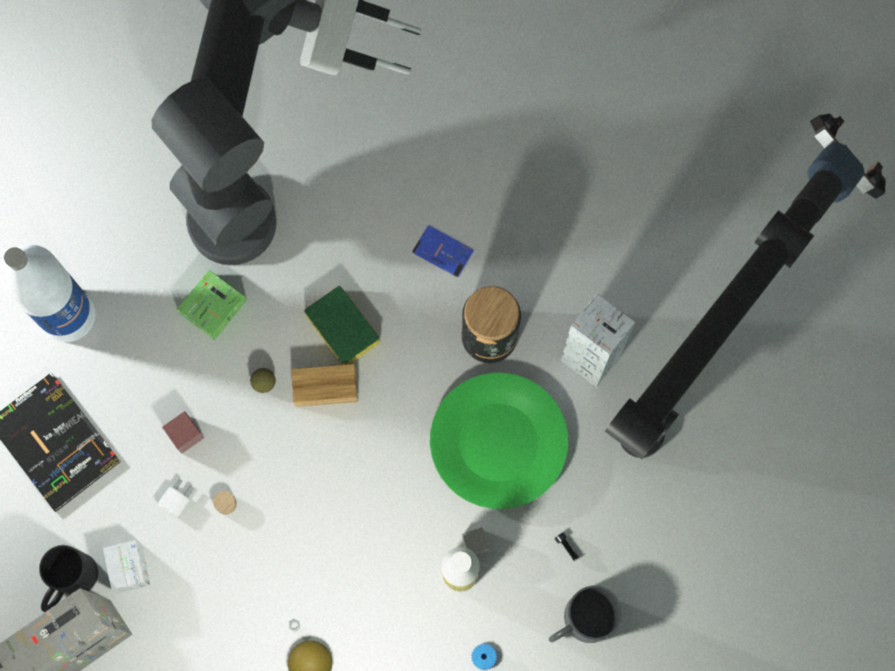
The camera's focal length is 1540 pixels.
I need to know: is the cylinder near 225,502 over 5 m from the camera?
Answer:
No.
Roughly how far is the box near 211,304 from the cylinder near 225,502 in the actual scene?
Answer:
0.32 m.
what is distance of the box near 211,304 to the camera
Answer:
2.43 m.
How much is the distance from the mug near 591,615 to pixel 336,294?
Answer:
0.63 m.
